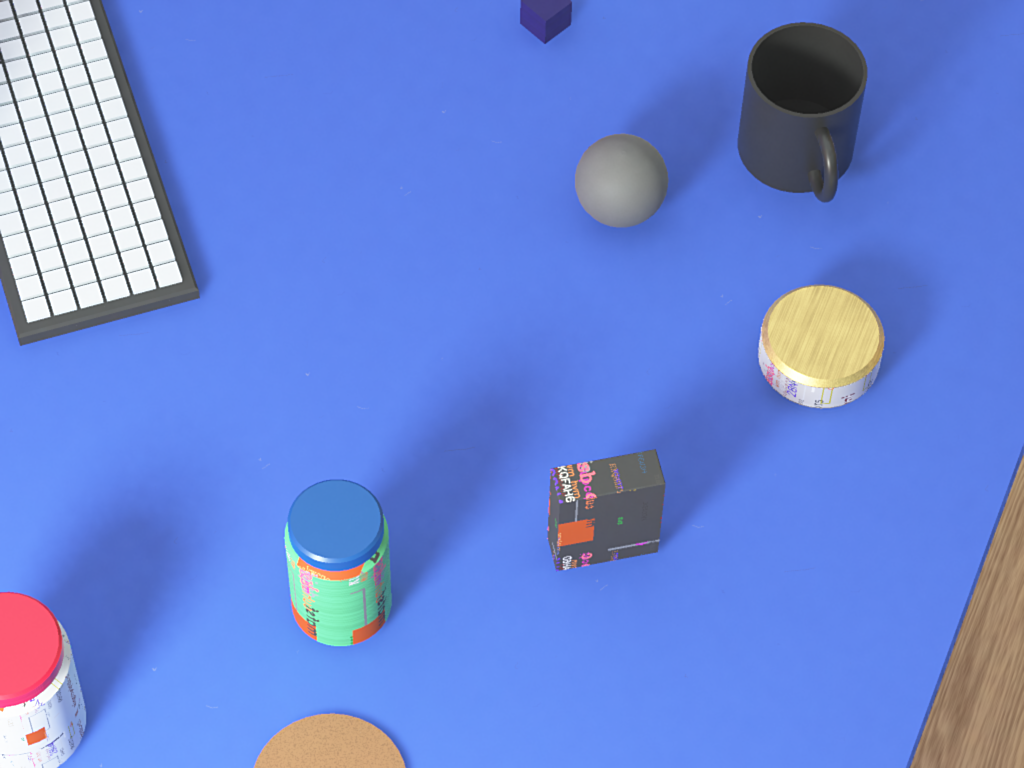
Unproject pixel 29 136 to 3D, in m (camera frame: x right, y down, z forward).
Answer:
(-0.349, -0.179, 2.176)

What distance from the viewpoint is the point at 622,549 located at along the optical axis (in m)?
2.006

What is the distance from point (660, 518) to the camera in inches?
77.97

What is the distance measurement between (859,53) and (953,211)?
0.137m

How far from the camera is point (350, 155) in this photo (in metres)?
2.192

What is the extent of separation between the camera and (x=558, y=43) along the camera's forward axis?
2249mm

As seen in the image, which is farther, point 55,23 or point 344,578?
point 55,23

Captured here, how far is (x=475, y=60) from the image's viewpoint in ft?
7.348

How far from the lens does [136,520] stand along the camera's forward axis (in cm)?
202.9

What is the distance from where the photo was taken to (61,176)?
2160mm

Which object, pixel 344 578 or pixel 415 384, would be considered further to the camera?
pixel 415 384

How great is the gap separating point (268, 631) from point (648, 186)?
0.417 meters

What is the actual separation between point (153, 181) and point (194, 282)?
9.3 cm

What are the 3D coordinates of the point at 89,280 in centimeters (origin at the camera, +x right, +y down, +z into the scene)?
(-29.7, -7.3, 211.1)

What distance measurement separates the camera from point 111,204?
2.145 metres

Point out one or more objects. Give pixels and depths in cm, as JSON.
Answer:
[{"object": "cube", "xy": [545, 17], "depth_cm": 222.7}, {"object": "can", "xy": [821, 346], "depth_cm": 206.8}]

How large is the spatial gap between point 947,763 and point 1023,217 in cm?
73.6

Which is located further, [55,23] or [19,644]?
[55,23]
